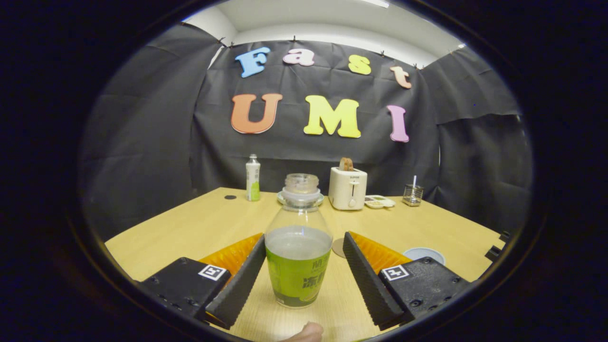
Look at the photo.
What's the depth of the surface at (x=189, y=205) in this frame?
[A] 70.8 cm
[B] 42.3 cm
B

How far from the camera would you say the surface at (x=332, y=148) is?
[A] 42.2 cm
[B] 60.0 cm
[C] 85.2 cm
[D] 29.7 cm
C

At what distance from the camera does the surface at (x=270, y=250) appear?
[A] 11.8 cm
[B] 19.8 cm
A

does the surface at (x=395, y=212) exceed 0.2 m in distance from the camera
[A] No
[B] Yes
B

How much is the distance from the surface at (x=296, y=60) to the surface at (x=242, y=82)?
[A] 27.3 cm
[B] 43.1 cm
B

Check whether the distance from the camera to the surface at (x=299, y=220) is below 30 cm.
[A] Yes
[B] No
A

